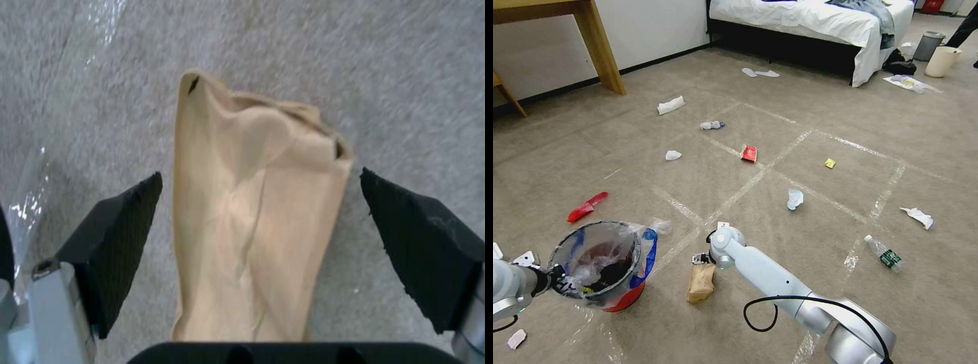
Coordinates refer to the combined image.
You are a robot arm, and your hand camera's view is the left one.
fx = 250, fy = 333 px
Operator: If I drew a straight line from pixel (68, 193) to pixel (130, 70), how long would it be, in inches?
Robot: 5.1
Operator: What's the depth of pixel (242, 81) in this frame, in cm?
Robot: 18.8
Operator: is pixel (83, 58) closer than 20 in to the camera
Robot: yep
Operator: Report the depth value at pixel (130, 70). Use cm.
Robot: 21.5
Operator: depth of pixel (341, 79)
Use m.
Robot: 0.168
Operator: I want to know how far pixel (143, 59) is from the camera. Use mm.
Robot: 210
